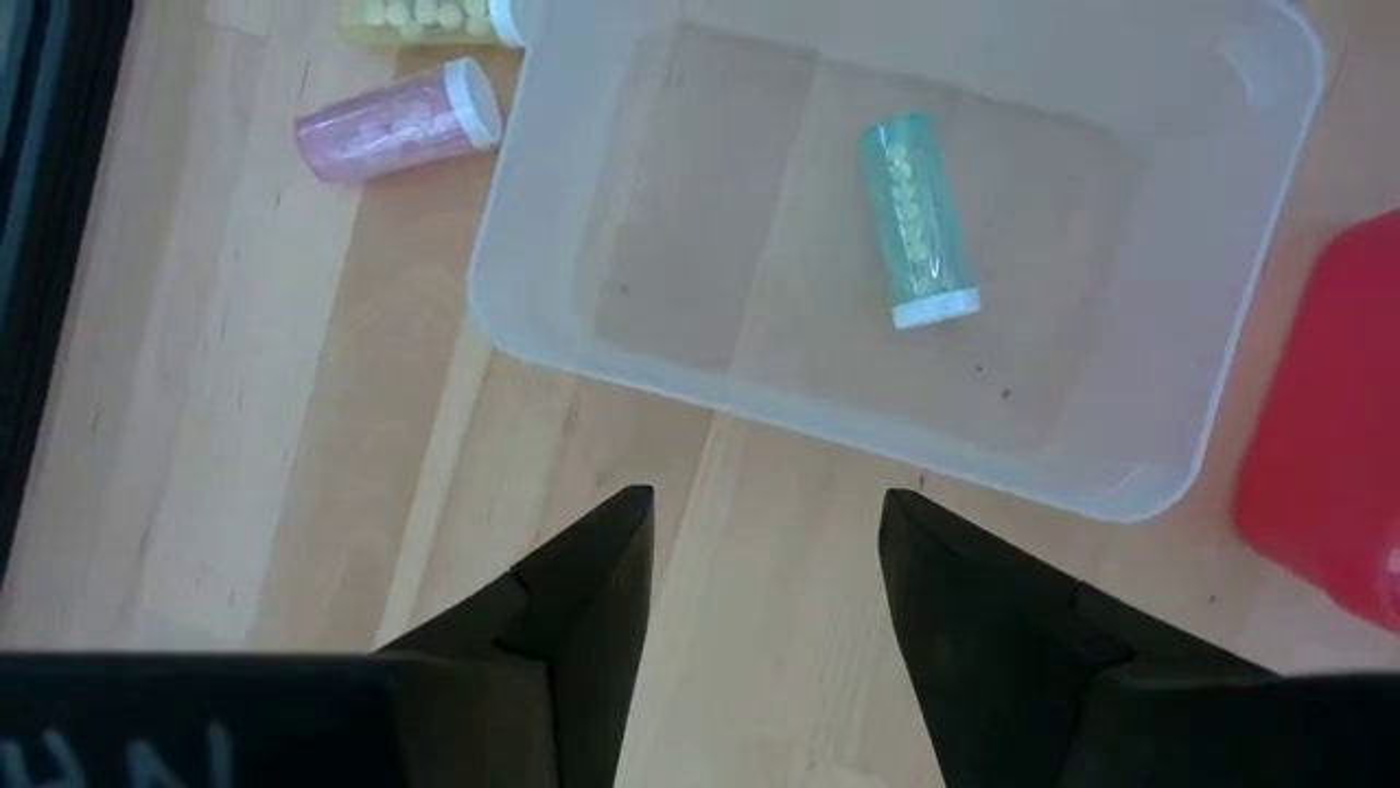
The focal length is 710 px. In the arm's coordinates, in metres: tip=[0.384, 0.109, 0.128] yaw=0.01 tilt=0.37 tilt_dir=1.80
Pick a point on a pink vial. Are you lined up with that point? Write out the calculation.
Pink vial: at (421, 121)
Going straight down, the gripper lands at: (769, 462)
Offset right in the image ≈ -0.112 m
Offset up in the image ≈ 0.111 m
Image right, in the arm's axes = (cos(yaw), sin(yaw)) = (cos(0.01), sin(0.01)) = (1.000, 0.010)
Image up, in the arm's axes = (-sin(yaw), cos(yaw)) = (-0.010, 1.000)
Move = offset right × image right + offset up × image up = -0.112 × (1.000, 0.010) + 0.111 × (-0.010, 1.000) = (-0.113, 0.110) m
Goal = tip + move = (0.384, 0.109) + (-0.113, 0.110) = (0.271, 0.219) m
Distance to move = √((-0.113)² + 0.110²) = 0.158 m
Lined up (within 0.02 m)? 0.158 ≥ 0.02, so no
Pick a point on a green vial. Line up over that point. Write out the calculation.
Green vial: at (935, 294)
Going straight down, the gripper lands at: (769, 462)
Offset right in the image ≈ 0.049 m
Offset up in the image ≈ 0.052 m
Image right, in the arm's axes = (cos(yaw), sin(yaw)) = (cos(0.01), sin(0.01)) = (1.000, 0.010)
Image up, in the arm's axes = (-sin(yaw), cos(yaw)) = (-0.010, 1.000)
Move = offset right × image right + offset up × image up = 0.049 × (1.000, 0.010) + 0.052 × (-0.010, 1.000) = (0.048, 0.052) m
Goal = tip + move = (0.384, 0.109) + (0.048, 0.052) = (0.432, 0.161) m
Distance to move = √(0.048² + 0.052²) = 0.071 m
Lined up already (within 0.02 m)? 0.071 ≥ 0.02, so no
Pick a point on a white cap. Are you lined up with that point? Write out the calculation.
White cap: at (464, 77)
Going straight down, the gripper lands at: (769, 462)
Offset right in the image ≈ -0.097 m
Offset up in the image ≈ 0.123 m
Image right, in the arm's axes = (cos(yaw), sin(yaw)) = (cos(0.01), sin(0.01)) = (1.000, 0.010)
Image up, in the arm's axes = (-sin(yaw), cos(yaw)) = (-0.010, 1.000)
Move = offset right × image right + offset up × image up = -0.097 × (1.000, 0.010) + 0.123 × (-0.010, 1.000) = (-0.098, 0.122) m
Goal = tip + move = (0.384, 0.109) + (-0.098, 0.122) = (0.286, 0.231) m
Distance to move = √((-0.098)² + 0.122²) = 0.156 m
Lined up (within 0.02 m)? 0.156 ≥ 0.02, so no
